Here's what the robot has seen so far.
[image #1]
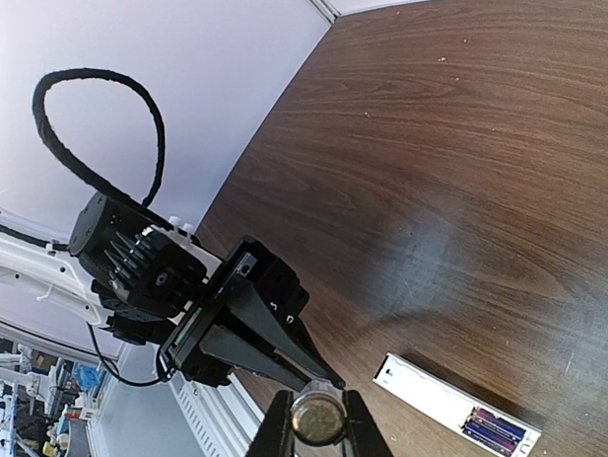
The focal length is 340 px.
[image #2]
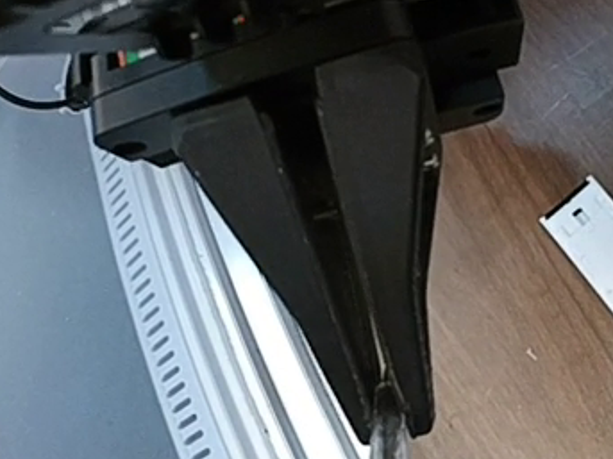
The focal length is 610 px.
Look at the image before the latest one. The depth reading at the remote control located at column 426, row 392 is 9.3in.
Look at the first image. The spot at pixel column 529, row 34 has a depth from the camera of 12.7in.
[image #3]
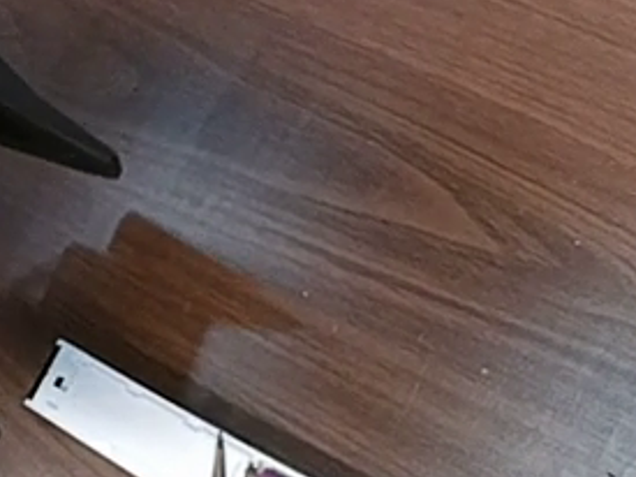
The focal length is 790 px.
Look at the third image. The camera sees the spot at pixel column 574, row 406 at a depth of 10.2in.
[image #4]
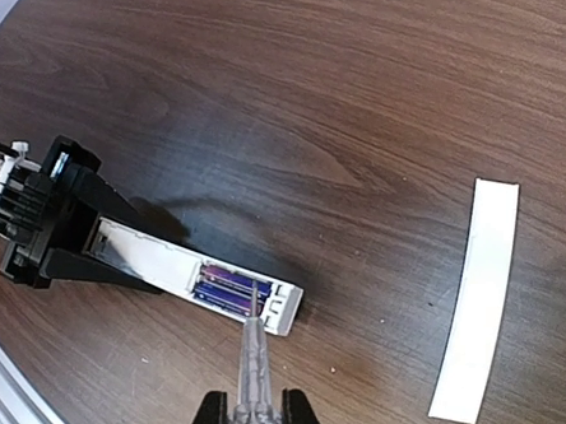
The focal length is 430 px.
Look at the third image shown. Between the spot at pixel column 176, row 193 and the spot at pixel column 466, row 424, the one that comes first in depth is the spot at pixel column 466, row 424.
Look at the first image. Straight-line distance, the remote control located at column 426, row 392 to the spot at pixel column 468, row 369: 1.6in.
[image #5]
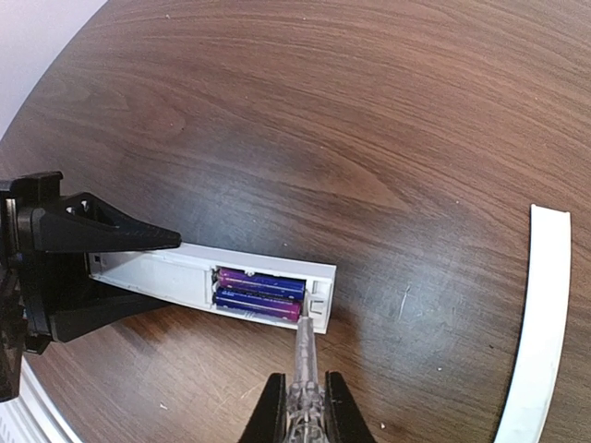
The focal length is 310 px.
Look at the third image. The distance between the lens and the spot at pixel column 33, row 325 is 12.6in.
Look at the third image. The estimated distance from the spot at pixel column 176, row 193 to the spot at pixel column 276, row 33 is 3.4in.
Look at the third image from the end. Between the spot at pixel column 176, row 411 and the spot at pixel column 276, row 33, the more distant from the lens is the spot at pixel column 276, row 33.
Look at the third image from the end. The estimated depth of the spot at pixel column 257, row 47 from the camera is 13.6in.
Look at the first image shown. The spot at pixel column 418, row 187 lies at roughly 14.0in from the camera.
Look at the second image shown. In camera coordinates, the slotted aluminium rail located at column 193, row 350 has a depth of 14.5in.
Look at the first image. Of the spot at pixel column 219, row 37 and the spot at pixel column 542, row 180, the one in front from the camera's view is the spot at pixel column 542, row 180.
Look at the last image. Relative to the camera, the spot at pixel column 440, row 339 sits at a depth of 5.7in.
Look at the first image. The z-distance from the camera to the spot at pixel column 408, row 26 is 19.5in.
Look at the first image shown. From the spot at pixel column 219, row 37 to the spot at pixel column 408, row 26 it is 15.1in.
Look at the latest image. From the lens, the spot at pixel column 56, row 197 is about 6.0in away.
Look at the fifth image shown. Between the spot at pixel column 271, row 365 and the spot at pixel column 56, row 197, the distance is 6.4in.
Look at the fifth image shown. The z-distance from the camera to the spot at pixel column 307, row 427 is 2.4in.
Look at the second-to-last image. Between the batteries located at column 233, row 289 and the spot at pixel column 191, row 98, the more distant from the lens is the spot at pixel column 191, row 98.
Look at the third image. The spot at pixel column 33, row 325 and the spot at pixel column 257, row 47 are 6.2in apart.
